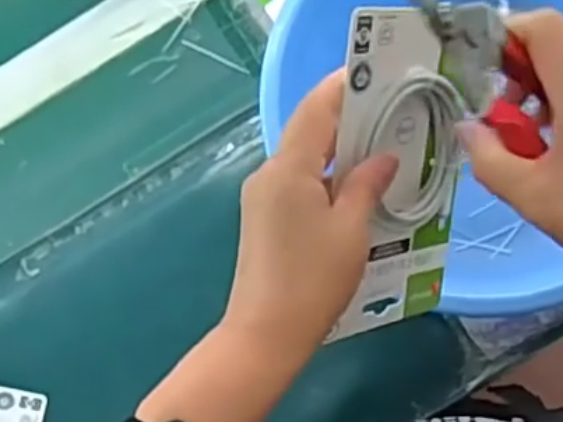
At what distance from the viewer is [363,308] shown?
0.472 meters

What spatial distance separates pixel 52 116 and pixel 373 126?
43.4 centimetres

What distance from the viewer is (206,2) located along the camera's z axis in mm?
753

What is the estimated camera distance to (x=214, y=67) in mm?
747

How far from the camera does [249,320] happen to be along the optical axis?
37.0 centimetres

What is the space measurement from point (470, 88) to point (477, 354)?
1.155 ft

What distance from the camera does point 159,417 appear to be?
355 millimetres

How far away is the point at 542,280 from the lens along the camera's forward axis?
0.630 metres

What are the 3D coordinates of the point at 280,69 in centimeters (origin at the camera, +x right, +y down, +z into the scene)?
(0.2, -10.0, 60.7)

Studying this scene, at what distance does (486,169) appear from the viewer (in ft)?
1.209

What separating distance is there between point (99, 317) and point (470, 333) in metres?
0.319

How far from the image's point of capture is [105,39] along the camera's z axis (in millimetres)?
772

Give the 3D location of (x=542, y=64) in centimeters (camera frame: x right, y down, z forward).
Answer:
(11.6, -6.4, 36.2)

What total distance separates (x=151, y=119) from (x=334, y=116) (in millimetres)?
372

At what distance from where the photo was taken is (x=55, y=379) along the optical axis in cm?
72.4

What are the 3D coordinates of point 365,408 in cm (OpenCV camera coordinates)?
(7.0, 16.2, 65.8)
